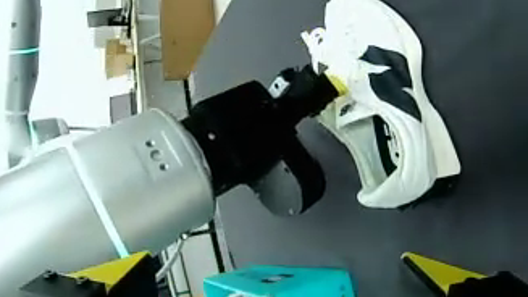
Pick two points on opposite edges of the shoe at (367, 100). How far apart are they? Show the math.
True size ~ 12.8 cm
Endpoints: (319, 116), (422, 82)
Apparent size = sqrt((422 - 319)**2 + (116 - 82)**2) = 108 px
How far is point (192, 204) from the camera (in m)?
0.212
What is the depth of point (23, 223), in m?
0.148
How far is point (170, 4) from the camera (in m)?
2.968
